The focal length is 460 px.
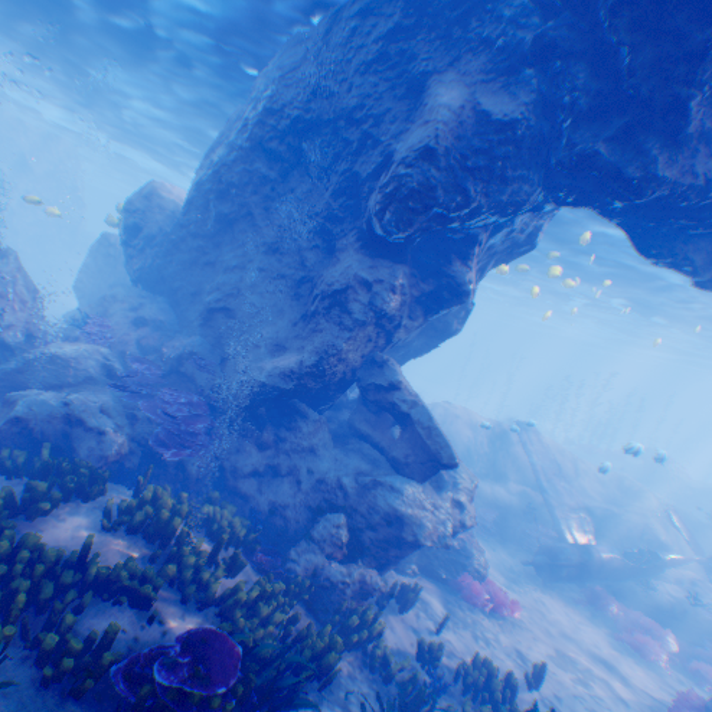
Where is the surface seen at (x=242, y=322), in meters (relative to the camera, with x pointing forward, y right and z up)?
(12.59, -3.18, 0.89)

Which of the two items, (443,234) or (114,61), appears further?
(114,61)

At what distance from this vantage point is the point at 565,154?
29.0 ft

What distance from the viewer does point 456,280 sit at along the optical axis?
11.6 meters

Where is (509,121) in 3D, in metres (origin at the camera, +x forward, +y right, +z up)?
(8.99, 2.72, 4.19)

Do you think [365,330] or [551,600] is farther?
[551,600]

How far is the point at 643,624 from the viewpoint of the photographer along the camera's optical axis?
51.6 ft

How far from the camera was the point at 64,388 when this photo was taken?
435 inches

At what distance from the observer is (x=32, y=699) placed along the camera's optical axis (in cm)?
438

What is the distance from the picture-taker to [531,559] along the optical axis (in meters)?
17.0

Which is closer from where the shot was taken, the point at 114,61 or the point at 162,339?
the point at 162,339

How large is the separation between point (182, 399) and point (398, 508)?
18.6 feet

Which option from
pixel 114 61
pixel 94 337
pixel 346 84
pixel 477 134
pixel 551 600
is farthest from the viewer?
pixel 114 61

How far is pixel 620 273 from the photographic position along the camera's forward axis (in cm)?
2663

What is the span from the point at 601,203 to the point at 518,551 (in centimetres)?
1409

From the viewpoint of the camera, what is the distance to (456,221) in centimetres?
974

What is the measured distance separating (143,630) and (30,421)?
5.32 metres

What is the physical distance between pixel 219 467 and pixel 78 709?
265 inches

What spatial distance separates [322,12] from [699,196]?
8.97 metres

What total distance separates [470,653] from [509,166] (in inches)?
411

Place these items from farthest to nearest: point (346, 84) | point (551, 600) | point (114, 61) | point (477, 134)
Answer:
1. point (114, 61)
2. point (551, 600)
3. point (346, 84)
4. point (477, 134)

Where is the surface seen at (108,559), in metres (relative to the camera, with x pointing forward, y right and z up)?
(6.83, -3.97, -3.28)

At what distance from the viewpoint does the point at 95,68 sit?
775 inches
